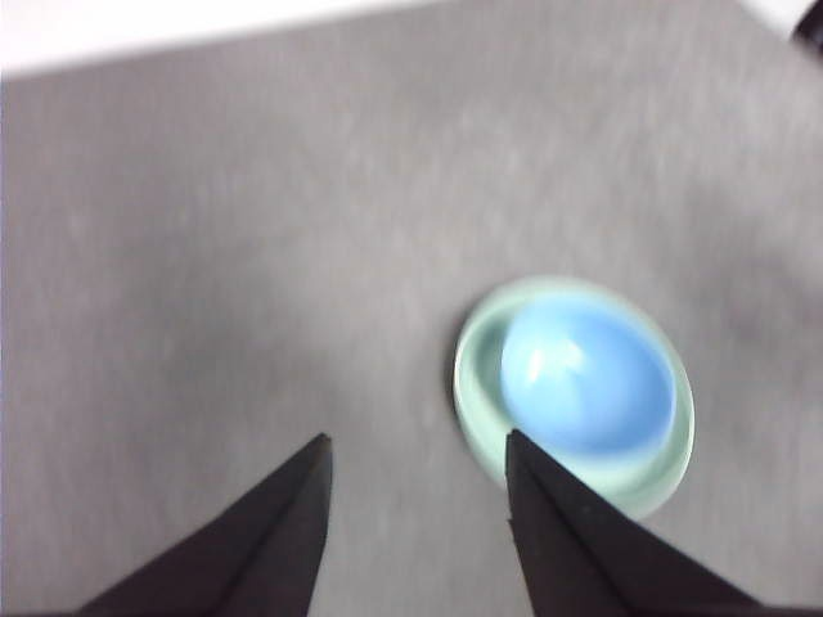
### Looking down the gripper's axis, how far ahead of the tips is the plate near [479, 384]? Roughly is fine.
32 cm from the fingertips.

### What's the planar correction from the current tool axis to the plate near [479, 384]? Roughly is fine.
You'd move 5 cm right and 16 cm down.

